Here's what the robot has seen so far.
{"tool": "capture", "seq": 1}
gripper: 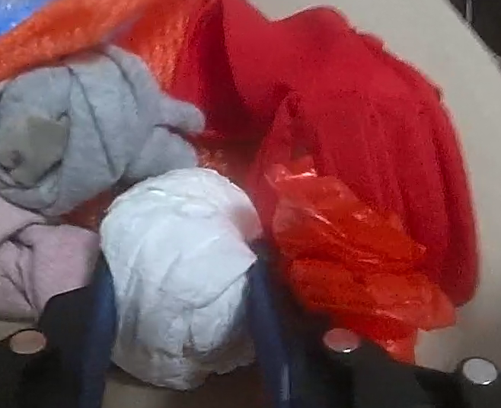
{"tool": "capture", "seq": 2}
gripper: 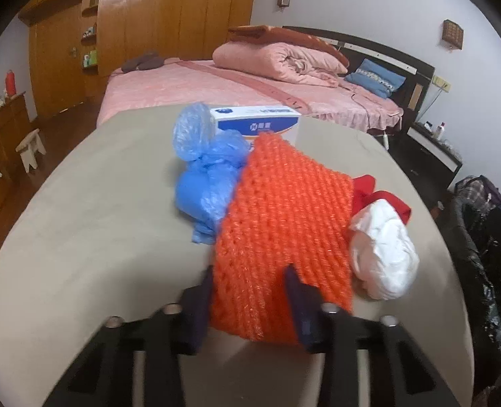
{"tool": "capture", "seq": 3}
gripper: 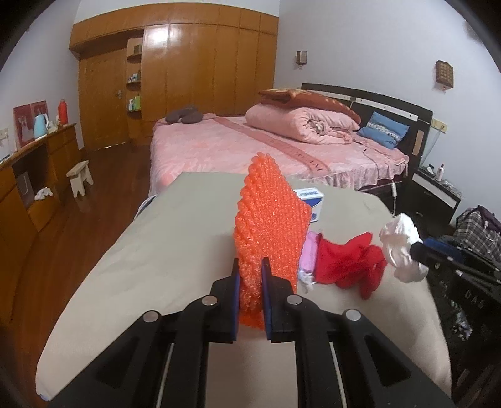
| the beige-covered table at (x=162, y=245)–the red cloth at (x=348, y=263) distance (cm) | 28.1 |
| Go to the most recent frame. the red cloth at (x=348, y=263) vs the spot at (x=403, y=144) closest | red cloth at (x=348, y=263) |
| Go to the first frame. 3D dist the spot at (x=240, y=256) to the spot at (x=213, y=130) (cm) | 6.3 |
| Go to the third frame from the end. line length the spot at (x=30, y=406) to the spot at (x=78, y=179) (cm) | 6.7 |
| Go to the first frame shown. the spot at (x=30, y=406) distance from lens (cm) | 6.5 |
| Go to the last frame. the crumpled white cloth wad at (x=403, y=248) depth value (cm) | 15.0 |
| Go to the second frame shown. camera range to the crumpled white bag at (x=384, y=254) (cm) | 11.0 |
